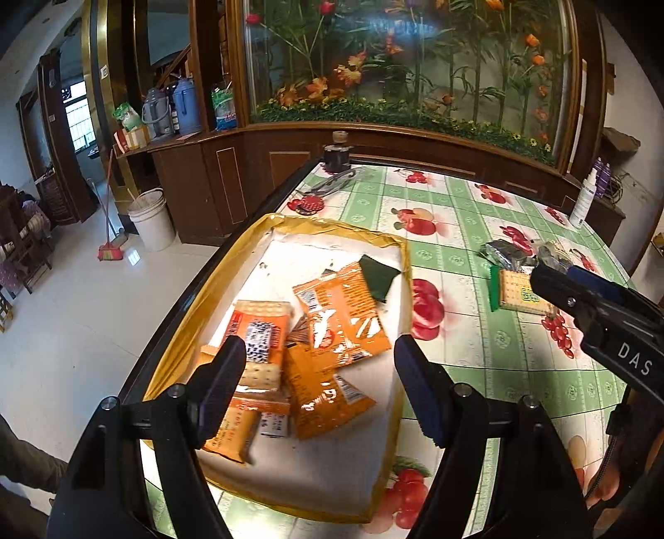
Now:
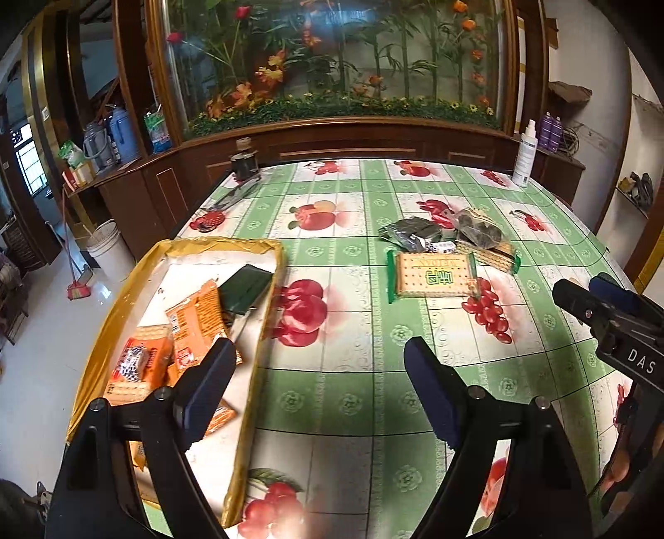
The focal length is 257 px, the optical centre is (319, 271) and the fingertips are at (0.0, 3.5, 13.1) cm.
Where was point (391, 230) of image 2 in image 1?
[491, 248]
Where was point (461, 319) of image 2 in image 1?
[541, 333]
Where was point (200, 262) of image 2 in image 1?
[310, 244]
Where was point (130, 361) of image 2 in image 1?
[256, 338]
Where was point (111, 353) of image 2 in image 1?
[204, 324]
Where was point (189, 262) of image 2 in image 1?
[297, 242]
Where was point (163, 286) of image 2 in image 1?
[266, 261]
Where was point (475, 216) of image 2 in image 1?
[556, 249]
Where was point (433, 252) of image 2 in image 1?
[524, 273]
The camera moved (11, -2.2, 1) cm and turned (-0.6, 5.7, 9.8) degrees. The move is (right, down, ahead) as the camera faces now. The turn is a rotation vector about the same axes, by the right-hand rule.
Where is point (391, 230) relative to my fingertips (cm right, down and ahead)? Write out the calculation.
Match in image 1: (491, 248)
Lens distortion: too large to triangulate
Depth: about 31.2 cm
Right of the camera: about 9.2 cm
Down from the camera: about -5.3 cm
From the fingertips = (right, down, depth) - fingertips = (9.2, -5.3, 31.2) - (0.0, 3.5, 13.1) = (9.2, -8.8, 18.1) cm
Would closing now pinch that exact spot? no
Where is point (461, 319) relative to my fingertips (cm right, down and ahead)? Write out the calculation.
Match in image 1: (541, 333)
Lens distortion: too large to triangulate
Depth: about 23.5 cm
Right of the camera: about 14.9 cm
Down from the camera: about 5.0 cm
From the fingertips = (right, down, depth) - fingertips = (14.9, 5.0, 23.5) - (0.0, 3.5, 13.1) = (14.9, 1.5, 10.4) cm
Would closing now pinch that exact spot? no
